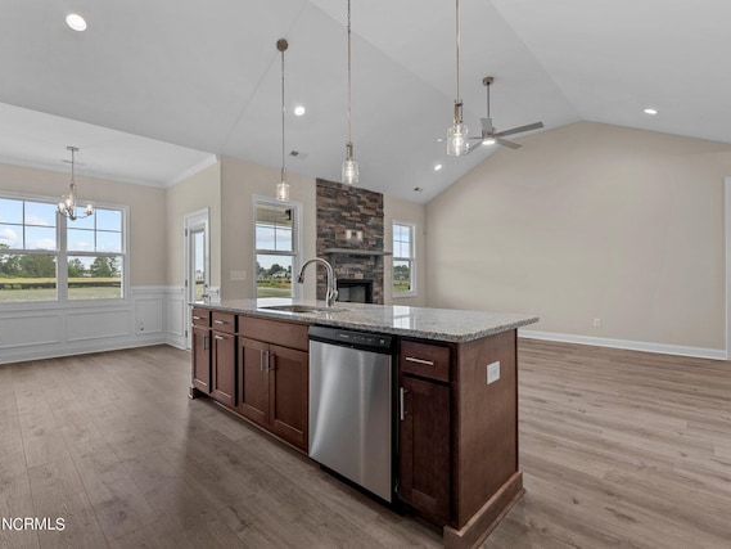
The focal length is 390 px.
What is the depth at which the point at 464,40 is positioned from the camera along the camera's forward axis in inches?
157

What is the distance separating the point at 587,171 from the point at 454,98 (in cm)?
251

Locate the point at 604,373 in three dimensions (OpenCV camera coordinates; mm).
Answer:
(2703, 1120, 4398)

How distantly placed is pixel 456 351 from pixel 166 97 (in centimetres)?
405

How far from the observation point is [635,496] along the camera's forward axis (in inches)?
82.0

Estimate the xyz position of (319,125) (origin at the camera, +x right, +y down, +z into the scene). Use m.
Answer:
(-0.61, -1.95, 5.06)

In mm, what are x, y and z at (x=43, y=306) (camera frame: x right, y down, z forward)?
(-4469, 446, 5300)

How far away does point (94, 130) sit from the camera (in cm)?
428

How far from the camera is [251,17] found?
342 cm

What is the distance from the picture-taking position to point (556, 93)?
5155 mm

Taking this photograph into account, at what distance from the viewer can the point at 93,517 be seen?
6.33ft

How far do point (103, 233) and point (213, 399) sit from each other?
3989 mm

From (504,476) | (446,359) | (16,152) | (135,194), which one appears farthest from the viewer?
(135,194)

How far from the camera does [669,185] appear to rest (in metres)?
5.35

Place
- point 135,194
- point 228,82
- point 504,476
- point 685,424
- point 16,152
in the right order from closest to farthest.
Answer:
point 504,476
point 685,424
point 228,82
point 16,152
point 135,194

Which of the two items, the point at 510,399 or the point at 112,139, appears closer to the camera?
the point at 510,399

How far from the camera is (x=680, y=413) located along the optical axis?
3.21 m

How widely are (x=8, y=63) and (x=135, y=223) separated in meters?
3.18

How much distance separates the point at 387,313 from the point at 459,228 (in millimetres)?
5579

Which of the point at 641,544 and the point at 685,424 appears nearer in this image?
the point at 641,544

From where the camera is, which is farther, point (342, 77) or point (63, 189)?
point (63, 189)

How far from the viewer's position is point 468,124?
19.7 feet

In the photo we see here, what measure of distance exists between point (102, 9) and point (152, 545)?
12.3 feet
